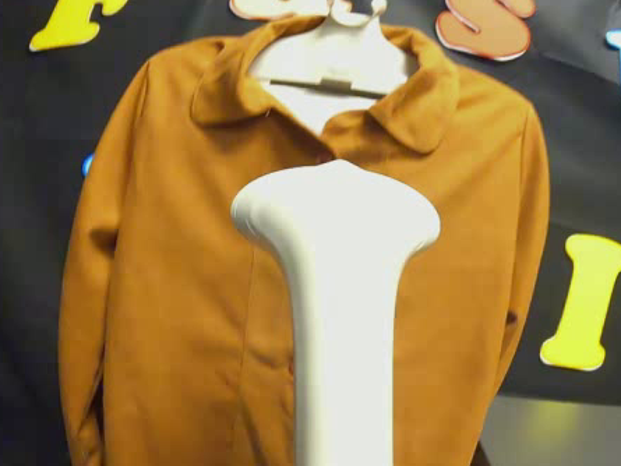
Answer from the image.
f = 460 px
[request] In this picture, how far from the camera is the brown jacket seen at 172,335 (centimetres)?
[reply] Close to 37.2 centimetres.
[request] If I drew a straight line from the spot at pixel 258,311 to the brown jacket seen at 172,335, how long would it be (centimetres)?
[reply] My estimate is 8.0 centimetres.
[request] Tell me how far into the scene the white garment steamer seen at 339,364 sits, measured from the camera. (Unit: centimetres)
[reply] Roughly 12.1 centimetres.
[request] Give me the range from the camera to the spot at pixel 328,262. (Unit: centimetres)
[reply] 13.6 centimetres from the camera.
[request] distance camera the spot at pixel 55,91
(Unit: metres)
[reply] It's about 0.794 metres away.
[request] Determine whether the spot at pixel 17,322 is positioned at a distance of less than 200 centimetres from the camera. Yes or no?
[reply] yes
